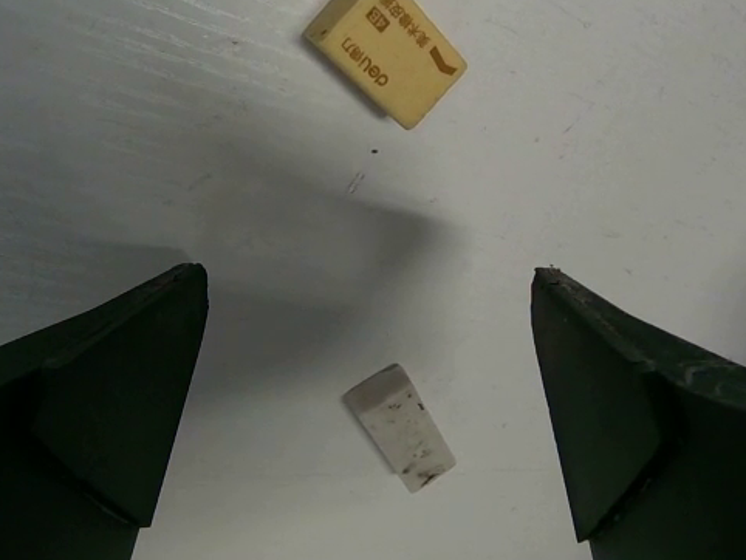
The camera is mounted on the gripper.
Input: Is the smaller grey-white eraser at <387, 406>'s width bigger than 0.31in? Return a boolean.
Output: True
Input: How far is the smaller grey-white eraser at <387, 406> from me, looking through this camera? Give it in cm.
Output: About 19.5cm
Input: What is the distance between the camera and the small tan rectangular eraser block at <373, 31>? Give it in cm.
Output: About 13.4cm
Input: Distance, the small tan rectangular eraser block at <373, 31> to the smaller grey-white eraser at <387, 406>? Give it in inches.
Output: About 4.7in
